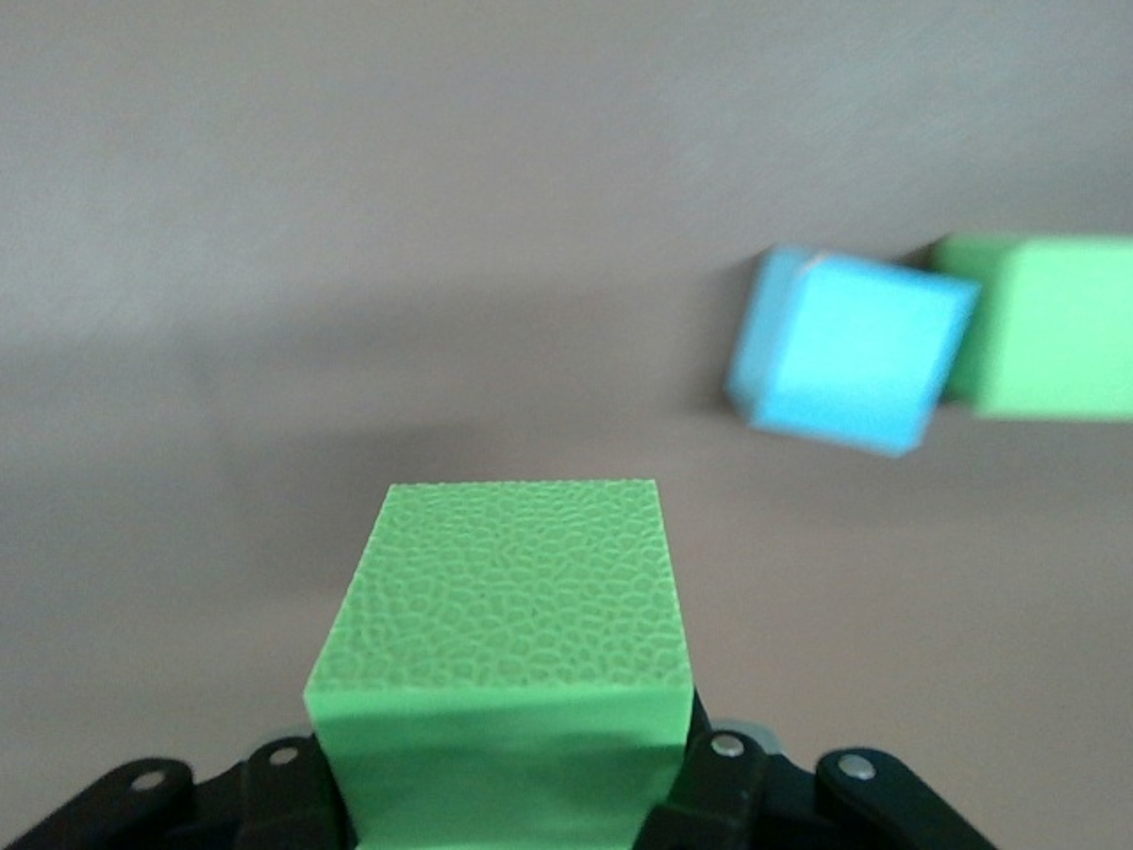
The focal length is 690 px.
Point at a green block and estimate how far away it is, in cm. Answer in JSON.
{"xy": [501, 682], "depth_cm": 10.3}
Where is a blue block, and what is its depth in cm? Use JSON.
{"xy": [843, 358], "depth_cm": 24.1}
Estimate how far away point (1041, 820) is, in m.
0.368
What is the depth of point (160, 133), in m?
0.290
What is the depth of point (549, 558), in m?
0.130
